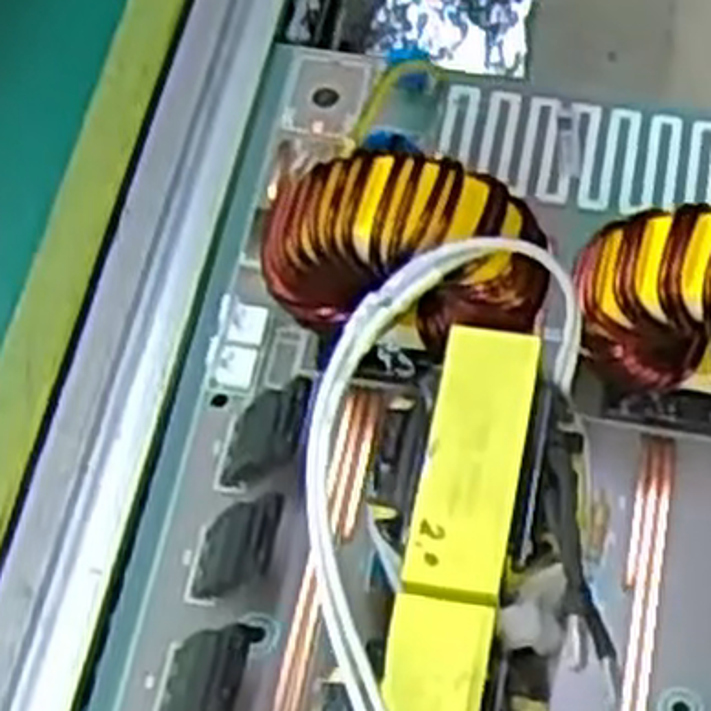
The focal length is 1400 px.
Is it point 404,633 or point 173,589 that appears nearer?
point 404,633

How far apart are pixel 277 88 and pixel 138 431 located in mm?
89

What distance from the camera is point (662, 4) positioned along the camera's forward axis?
44.9 cm

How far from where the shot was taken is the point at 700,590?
0.866ft

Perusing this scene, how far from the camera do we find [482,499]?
221 millimetres

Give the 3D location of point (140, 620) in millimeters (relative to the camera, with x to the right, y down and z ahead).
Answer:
(-41, 51, 272)

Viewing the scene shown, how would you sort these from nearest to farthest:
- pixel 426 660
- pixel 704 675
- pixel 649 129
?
pixel 426 660, pixel 704 675, pixel 649 129

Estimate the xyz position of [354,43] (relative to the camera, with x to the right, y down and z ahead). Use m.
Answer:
(0.000, -0.098, 0.439)

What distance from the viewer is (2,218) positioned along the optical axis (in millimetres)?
302

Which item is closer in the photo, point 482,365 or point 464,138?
point 482,365

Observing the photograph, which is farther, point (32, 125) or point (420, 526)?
point (32, 125)

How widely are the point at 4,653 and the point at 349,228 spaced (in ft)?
0.319

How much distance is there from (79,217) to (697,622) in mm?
145

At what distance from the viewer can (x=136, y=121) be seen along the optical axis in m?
0.290

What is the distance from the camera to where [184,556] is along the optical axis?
0.273 meters

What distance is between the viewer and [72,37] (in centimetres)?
32.0

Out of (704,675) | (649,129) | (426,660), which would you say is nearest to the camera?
(426,660)

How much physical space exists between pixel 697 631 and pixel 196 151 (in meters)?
0.144

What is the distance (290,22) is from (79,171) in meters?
0.069

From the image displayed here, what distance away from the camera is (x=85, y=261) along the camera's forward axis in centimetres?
28.1

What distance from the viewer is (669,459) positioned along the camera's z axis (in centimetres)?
27.5

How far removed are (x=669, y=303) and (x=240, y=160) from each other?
4.46 inches

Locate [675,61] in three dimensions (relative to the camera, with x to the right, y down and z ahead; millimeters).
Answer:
(102, -94, 441)
